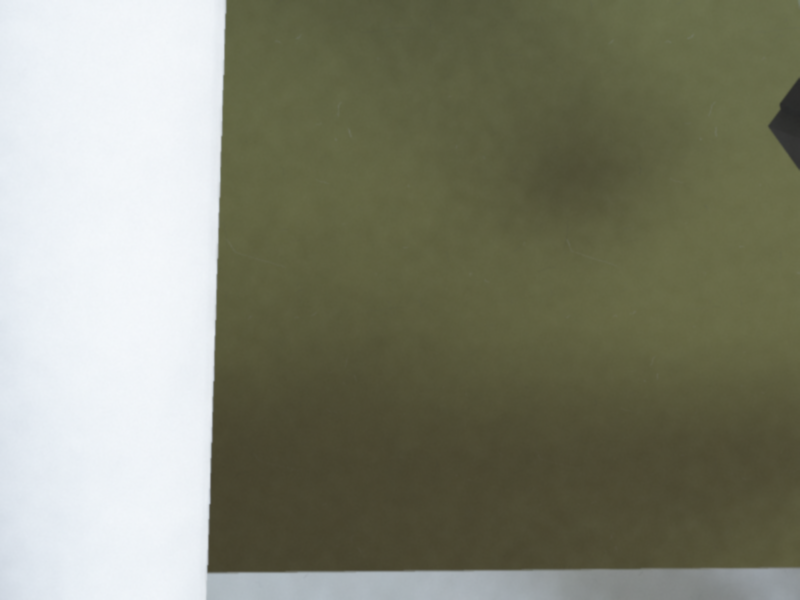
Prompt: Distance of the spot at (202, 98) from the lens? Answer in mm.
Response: 240mm

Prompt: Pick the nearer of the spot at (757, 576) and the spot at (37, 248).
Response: The spot at (37, 248)

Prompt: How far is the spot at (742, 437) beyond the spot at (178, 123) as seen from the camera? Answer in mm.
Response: 778mm

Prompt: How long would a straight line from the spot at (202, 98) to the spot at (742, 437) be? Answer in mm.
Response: 854mm

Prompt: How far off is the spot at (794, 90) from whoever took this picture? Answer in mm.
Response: 512mm

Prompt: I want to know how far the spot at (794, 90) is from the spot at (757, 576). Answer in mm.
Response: 281mm

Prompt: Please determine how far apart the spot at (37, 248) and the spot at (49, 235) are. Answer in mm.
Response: 4mm

